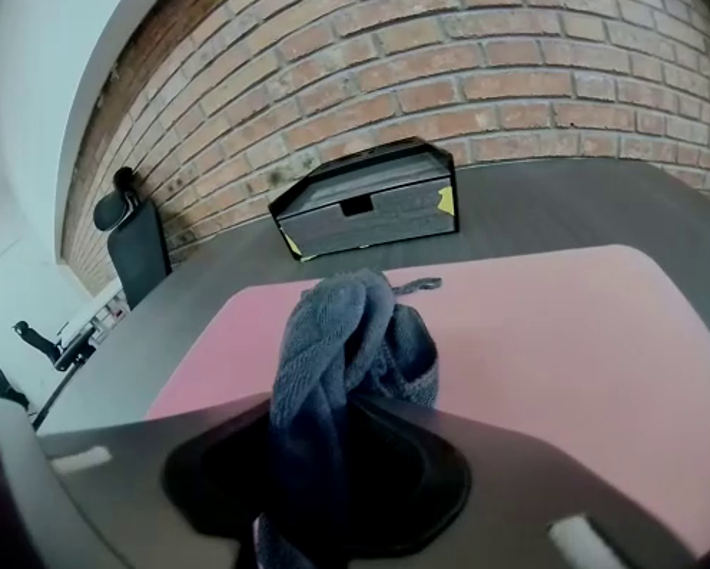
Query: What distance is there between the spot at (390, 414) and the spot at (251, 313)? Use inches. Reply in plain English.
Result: The Euclidean distance from the spot at (390, 414) to the spot at (251, 313) measures 7.2in.
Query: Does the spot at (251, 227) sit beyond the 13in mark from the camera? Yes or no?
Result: yes
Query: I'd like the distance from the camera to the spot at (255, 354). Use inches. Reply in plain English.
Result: From the viewpoint of this photo, the spot at (255, 354) is 6.3in away.
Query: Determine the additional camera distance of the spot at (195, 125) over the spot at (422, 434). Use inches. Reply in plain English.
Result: Depth-wise, the spot at (195, 125) exceeds the spot at (422, 434) by 13.1in.
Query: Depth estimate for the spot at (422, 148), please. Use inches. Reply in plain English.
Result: Along the camera's viewing axis, the spot at (422, 148) is 11.2in out.
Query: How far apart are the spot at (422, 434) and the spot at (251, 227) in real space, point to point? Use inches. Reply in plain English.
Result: As the crow flies, the spot at (422, 434) to the spot at (251, 227) is 22.5in.
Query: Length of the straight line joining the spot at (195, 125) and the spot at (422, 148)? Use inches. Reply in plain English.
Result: As the crow flies, the spot at (195, 125) to the spot at (422, 148) is 22.2in.
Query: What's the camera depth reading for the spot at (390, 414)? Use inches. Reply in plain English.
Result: The camera's distance to the spot at (390, 414) comes out to 2.9in.
